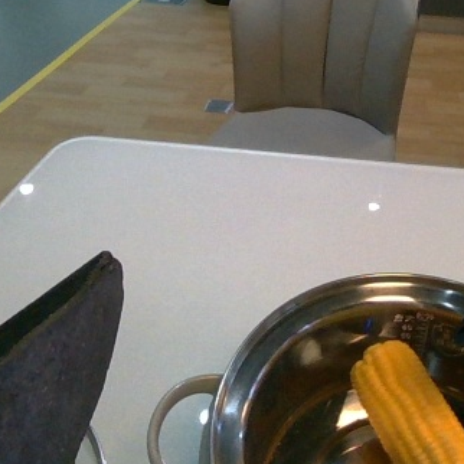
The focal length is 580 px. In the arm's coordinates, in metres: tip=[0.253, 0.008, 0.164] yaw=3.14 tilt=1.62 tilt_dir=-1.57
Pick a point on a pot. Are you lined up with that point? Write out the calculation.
Pot: pixel (222, 424)
Where the gripper would land if it went straight down: below the picture
Gap right in the picture ≈ -0.047 m
Gap up in the picture ≈ 0.138 m
Picture right, in the arm's axes = (cos(yaw), sin(yaw)) = (cos(3.14), sin(3.14)) = (-1.000, 0.002)
Picture up, in the arm's axes = (-sin(yaw), cos(yaw)) = (-0.002, -1.000)
Move = gap right · picture right + gap up · picture up = -0.047 · (-1.000, 0.002) + 0.138 · (-0.002, -1.000) = (0.047, -0.138) m
Goal = tip + move = (0.253, 0.008) + (0.047, -0.138) = (0.300, -0.130) m
Distance to move = √(0.047² + (-0.138)²) = 0.146 m
Lined up (within 0.02 m)? 0.146 ≥ 0.02, so no
